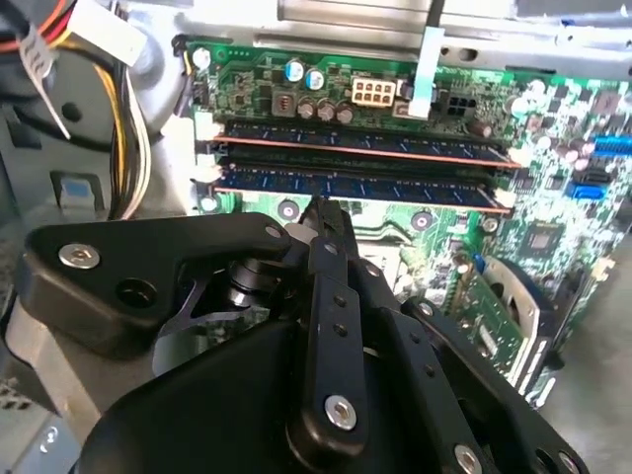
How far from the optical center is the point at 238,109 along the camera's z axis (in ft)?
0.625

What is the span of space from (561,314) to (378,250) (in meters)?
0.133

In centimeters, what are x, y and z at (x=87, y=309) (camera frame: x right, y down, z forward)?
(-3.7, 1.2, 6.2)

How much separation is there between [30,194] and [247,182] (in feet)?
0.453

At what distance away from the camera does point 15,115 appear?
7.88 inches

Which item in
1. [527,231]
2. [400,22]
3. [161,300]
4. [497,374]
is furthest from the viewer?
[527,231]

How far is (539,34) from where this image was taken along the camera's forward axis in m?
0.185

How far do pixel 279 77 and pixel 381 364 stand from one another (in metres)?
0.144

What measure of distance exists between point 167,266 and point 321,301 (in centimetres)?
3.3

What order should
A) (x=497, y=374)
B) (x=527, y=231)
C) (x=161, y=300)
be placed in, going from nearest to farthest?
(x=161, y=300) → (x=497, y=374) → (x=527, y=231)

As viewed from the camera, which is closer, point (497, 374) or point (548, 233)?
point (497, 374)

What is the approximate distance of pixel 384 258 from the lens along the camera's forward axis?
227mm

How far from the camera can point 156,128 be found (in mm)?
202

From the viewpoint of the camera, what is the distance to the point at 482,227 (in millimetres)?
223

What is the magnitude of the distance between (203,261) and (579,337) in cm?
26.8

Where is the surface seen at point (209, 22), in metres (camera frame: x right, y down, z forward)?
(-0.048, -0.099, 0.179)

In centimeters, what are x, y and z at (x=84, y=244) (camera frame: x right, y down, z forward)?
(-4.2, 0.1, 7.1)

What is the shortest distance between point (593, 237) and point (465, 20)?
0.143m

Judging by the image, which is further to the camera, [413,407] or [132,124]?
[132,124]

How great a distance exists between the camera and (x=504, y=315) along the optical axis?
0.609 ft

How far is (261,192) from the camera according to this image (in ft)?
0.584

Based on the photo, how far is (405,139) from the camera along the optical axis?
0.612ft

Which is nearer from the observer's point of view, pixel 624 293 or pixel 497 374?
pixel 497 374
